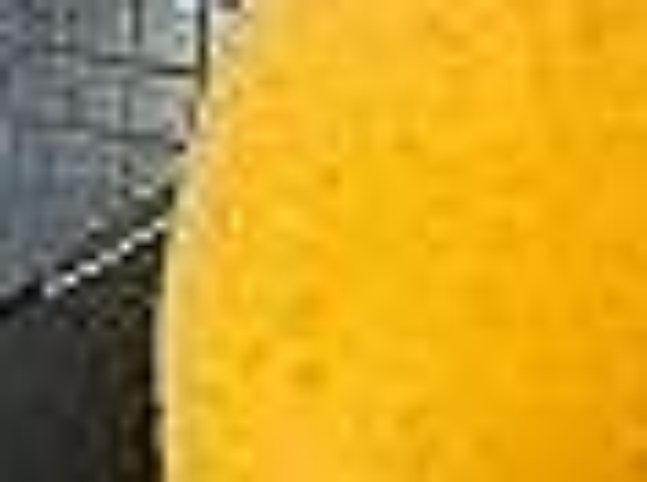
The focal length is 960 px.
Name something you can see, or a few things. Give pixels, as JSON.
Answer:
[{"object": "sponge", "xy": [619, 268]}]

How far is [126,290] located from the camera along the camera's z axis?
0.409 metres

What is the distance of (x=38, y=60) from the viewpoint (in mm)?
708

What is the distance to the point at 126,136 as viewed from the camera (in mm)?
700

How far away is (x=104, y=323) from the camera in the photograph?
417 mm

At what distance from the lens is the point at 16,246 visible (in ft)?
2.476

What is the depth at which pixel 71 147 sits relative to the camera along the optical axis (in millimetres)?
717

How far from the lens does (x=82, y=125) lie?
70.9 centimetres
